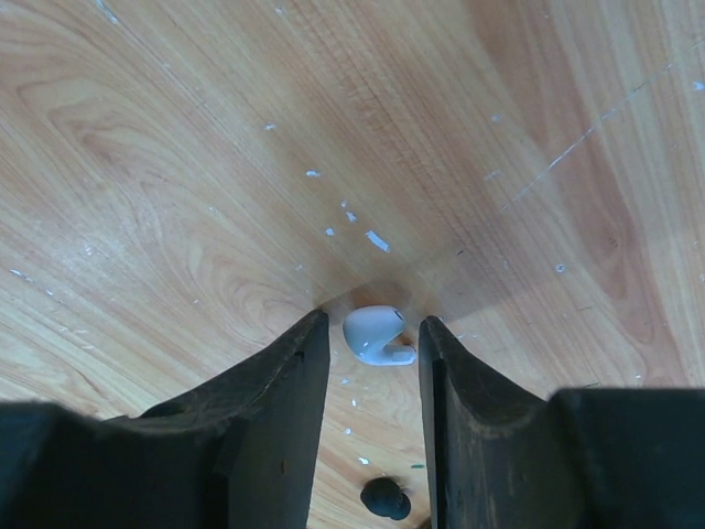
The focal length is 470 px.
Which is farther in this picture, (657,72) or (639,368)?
(639,368)

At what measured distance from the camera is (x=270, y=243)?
0.432 feet

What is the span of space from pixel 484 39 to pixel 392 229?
0.170 ft

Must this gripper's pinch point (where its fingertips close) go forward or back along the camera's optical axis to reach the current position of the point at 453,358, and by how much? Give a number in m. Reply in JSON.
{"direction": "back", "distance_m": 0.050}

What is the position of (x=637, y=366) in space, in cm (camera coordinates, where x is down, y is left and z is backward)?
(3.7, -10.3, -16.2)

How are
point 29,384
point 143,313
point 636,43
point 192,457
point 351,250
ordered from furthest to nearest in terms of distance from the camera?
point 29,384 → point 143,313 → point 351,250 → point 636,43 → point 192,457

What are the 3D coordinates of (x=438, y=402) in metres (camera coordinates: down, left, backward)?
(0.023, -0.014, -0.077)

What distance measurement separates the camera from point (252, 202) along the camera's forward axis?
0.404ft

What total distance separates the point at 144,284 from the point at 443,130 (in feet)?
0.32

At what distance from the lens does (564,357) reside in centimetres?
16.0

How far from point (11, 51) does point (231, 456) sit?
0.10m

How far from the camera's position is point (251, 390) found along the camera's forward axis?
0.09 meters

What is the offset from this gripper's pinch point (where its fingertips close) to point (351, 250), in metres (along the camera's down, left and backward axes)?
(-0.021, 0.006, 0.017)

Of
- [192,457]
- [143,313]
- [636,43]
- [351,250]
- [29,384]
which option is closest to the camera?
[192,457]

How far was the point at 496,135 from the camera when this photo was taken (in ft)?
0.35

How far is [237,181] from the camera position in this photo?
119mm

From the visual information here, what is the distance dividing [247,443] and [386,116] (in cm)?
7.3

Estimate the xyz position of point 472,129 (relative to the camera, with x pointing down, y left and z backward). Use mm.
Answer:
(-31, -28, -107)

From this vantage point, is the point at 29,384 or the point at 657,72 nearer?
the point at 657,72

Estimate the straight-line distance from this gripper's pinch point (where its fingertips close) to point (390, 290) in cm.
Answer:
1.3

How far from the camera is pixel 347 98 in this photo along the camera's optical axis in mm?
104

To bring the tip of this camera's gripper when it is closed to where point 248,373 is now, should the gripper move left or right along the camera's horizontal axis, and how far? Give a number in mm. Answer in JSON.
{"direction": "left", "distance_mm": 27}

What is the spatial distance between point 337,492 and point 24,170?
0.625ft

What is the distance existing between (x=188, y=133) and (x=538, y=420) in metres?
0.10

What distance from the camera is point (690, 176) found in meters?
0.11

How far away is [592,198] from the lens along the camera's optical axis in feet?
0.39
